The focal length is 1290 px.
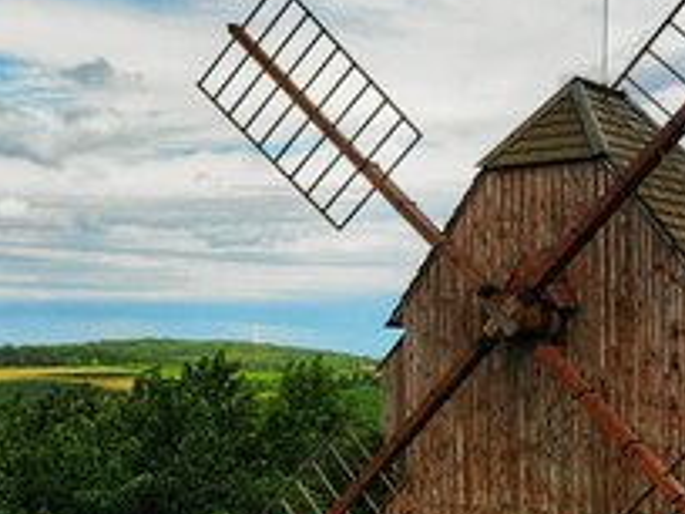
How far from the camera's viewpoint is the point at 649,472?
16260mm

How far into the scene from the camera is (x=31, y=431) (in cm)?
2750

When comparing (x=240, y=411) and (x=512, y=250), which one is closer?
(x=512, y=250)

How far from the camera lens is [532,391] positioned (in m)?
18.5

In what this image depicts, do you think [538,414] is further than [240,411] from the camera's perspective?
No

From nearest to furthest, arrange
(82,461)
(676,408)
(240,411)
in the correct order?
(676,408) → (82,461) → (240,411)

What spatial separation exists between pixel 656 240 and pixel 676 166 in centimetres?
245

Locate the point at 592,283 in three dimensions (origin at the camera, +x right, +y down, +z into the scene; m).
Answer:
(3.38, 0.40, 18.19)

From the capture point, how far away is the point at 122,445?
2381cm

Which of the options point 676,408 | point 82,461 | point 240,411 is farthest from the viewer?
point 240,411

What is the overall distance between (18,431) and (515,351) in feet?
38.8

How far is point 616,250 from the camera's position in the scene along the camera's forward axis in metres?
18.1

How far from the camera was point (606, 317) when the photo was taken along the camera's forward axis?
1804 cm

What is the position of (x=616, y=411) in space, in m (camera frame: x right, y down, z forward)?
(3.65, 2.11, 17.84)

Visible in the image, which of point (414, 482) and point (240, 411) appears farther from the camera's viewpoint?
point (240, 411)

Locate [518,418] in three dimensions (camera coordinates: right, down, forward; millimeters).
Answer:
(2475, 2310, 18641)

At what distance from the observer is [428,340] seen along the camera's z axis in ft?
64.0

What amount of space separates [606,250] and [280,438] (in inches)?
661

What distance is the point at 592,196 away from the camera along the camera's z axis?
18.1 meters

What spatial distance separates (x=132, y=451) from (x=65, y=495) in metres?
1.54

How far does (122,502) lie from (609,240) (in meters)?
10.0

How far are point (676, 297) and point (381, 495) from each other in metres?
7.28

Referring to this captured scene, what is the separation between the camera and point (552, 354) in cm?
1772
